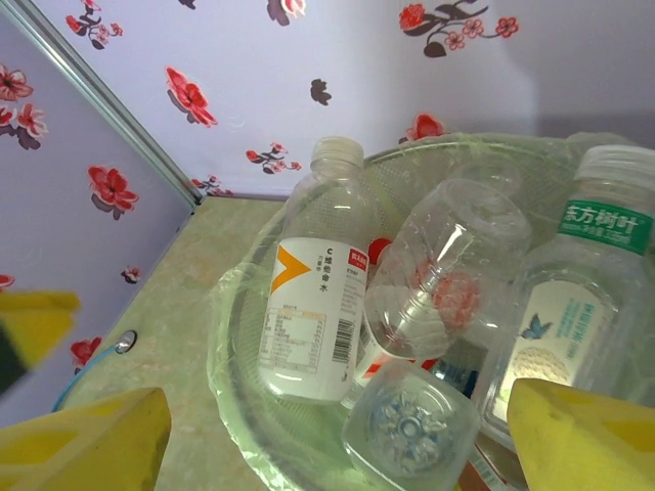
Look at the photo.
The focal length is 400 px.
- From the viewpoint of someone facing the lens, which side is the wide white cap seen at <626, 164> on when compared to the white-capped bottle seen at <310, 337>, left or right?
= left
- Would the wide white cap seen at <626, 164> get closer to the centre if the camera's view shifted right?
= yes
